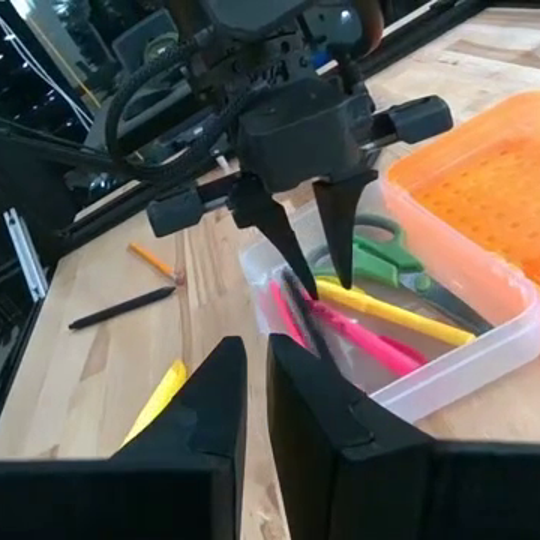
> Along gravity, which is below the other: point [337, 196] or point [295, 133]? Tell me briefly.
Point [337, 196] is lower.
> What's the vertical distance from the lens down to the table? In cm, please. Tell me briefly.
The camera is at 23.5 cm.
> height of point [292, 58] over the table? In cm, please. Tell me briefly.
It's 17.5 cm up.
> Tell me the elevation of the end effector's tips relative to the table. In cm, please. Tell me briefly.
I'd estimate 16.5 cm.
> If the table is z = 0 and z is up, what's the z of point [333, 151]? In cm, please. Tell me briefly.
Its height is 13.9 cm.
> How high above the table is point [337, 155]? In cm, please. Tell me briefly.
It's 13.6 cm up.
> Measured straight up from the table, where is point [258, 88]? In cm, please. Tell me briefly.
Its height is 17.0 cm.
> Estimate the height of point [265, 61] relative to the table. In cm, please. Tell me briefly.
Its height is 18.0 cm.
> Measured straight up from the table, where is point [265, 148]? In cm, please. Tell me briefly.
Its height is 15.6 cm.
